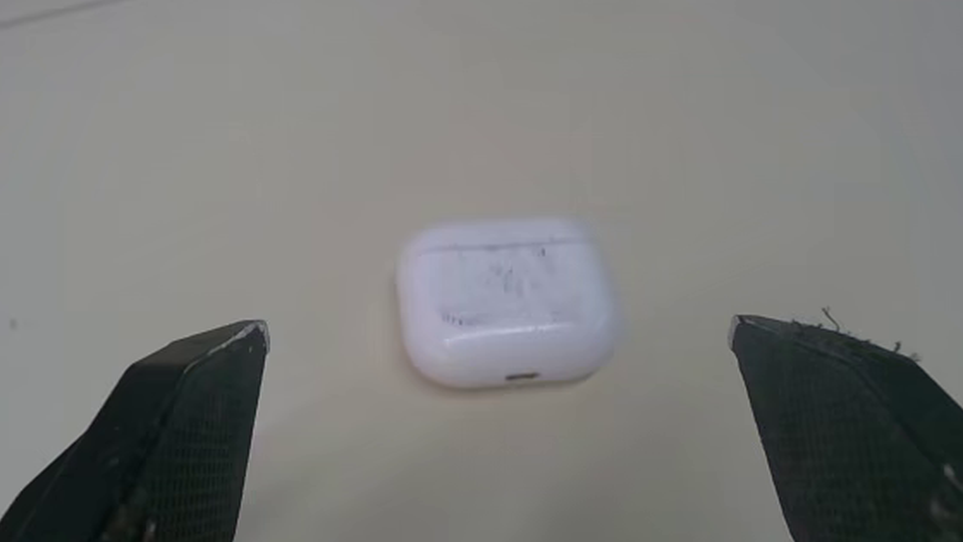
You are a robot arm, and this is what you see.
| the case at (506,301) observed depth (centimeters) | 15.4 |
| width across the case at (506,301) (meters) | 0.050 |
